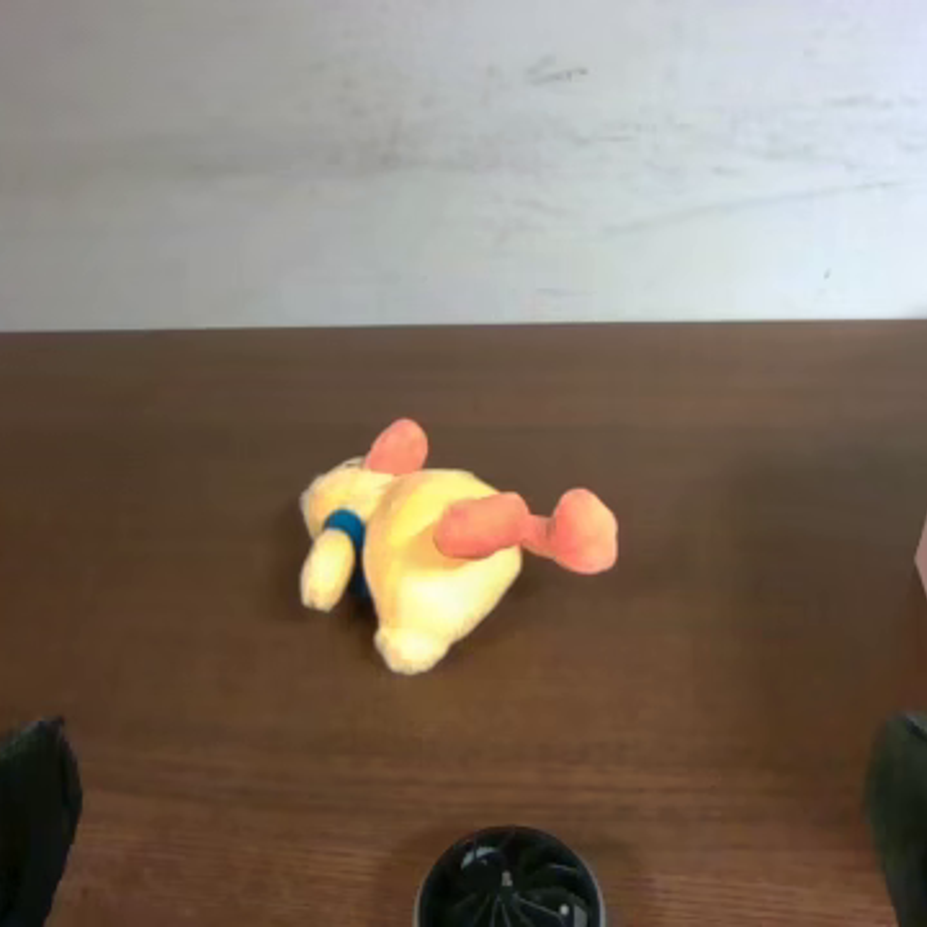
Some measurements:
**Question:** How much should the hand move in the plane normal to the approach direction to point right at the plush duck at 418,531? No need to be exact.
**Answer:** 22 mm to the left, then 90 mm down.

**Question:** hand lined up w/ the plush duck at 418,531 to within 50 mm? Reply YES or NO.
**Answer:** NO.

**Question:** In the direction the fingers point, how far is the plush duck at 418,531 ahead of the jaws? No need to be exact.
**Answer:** 204 mm.

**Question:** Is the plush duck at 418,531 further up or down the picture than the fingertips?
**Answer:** Up.

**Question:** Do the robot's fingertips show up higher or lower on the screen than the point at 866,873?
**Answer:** Higher.

